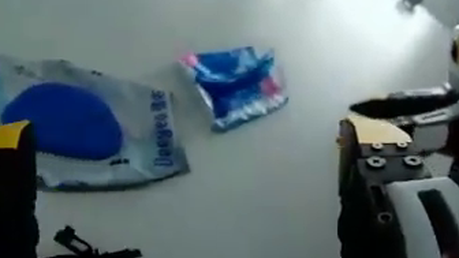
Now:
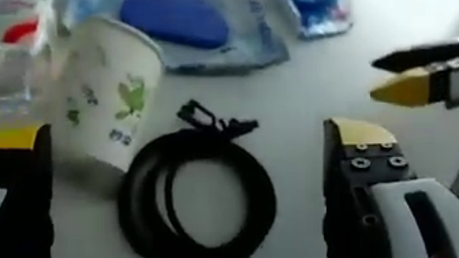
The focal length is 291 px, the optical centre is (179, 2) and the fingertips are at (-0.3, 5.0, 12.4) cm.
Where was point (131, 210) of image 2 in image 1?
out of view
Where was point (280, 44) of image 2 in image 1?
[179, 153]
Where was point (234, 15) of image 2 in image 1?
[132, 113]
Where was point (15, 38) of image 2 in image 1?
out of view
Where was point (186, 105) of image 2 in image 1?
[62, 230]
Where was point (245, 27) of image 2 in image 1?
[142, 130]
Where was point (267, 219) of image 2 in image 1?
out of view
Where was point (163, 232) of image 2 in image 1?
out of view
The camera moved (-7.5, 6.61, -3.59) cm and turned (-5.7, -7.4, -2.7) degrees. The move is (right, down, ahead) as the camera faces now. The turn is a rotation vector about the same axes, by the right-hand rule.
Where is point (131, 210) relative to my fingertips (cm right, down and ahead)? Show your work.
Same point in image 1: out of view, so can't triangulate
Estimated depth ≈ 14.2 cm
Right of the camera ≈ -2.9 cm
Down from the camera ≈ 12.7 cm
Offset = (right, down, depth) - fingertips = (-2.9, 12.7, 14.2) - (-0.3, 5.0, 12.4) = (-2.6, 7.7, 1.8) cm
Between the fingers? no
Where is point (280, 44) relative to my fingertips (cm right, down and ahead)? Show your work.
Same point in image 1: (179, 153)
Lens distortion: too large to triangulate
Estimated depth ≈ 27.6 cm
Right of the camera ≈ 10.1 cm
Down from the camera ≈ 4.1 cm
Offset = (right, down, depth) - fingertips = (10.1, 4.1, 27.6) - (-0.3, 5.0, 12.4) = (10.4, -0.9, 15.2) cm
Between the fingers? no
